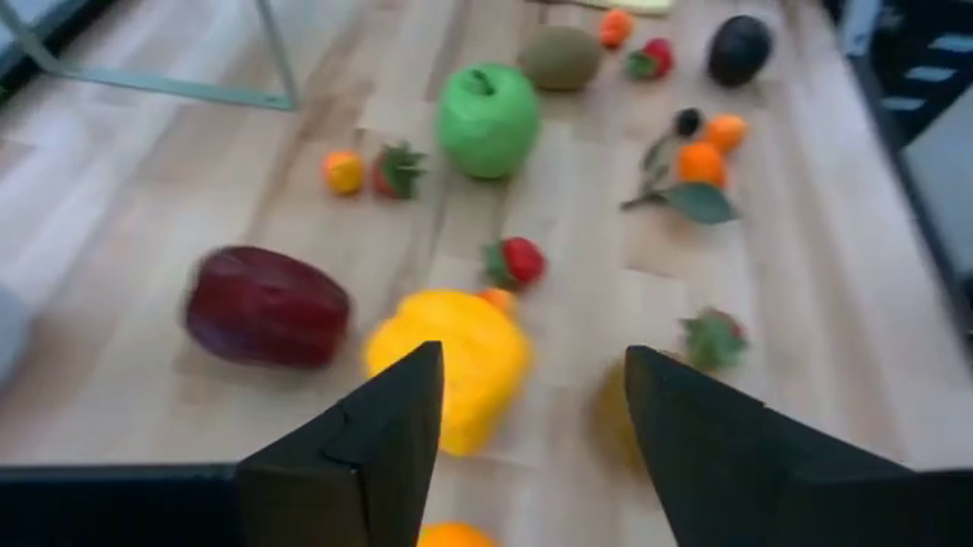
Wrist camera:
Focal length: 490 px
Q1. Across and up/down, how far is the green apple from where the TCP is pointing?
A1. 1.2 cm to the left / 4.2 cm up

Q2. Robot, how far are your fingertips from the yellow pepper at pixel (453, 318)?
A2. 13.9 cm

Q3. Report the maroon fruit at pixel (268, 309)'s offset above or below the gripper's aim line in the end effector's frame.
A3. 4.3 cm down

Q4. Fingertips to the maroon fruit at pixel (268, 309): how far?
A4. 18.2 cm

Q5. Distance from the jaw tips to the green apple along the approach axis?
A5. 24.3 cm

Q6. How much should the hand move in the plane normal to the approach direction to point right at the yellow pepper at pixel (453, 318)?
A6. 2.9 cm to the left / 4.7 cm down

